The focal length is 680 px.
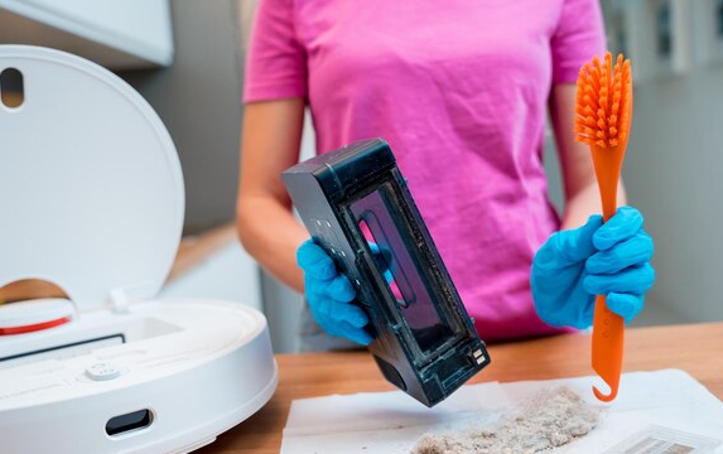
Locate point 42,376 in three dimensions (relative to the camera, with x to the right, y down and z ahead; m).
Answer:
(-0.23, 0.11, 0.50)

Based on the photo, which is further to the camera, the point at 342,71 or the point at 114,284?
the point at 342,71

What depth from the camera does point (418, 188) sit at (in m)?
0.82

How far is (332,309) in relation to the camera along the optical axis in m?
0.59

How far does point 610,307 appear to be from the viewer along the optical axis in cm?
55

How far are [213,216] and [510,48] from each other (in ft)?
3.35

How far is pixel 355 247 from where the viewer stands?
0.50 m

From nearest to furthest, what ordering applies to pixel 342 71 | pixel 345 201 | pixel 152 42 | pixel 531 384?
pixel 345 201
pixel 531 384
pixel 342 71
pixel 152 42

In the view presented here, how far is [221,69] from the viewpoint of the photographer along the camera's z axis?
1.60m

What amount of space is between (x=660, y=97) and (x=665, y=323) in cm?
94

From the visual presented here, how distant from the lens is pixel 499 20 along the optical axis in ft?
2.68

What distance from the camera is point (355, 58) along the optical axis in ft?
2.62

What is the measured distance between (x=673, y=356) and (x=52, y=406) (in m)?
0.57

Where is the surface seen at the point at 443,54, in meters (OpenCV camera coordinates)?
(0.10, -0.20, 0.80)

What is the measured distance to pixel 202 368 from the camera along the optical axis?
0.51 meters

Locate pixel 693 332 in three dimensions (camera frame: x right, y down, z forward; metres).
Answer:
(0.37, 0.12, 0.77)

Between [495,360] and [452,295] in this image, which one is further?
[495,360]

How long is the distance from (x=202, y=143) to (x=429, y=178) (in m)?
0.90

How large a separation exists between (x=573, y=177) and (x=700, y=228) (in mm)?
1904

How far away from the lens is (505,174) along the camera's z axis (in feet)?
2.73

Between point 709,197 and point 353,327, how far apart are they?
7.35 ft

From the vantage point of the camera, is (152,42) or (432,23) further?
(152,42)

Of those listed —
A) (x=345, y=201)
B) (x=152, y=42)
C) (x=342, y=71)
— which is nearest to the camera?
(x=345, y=201)
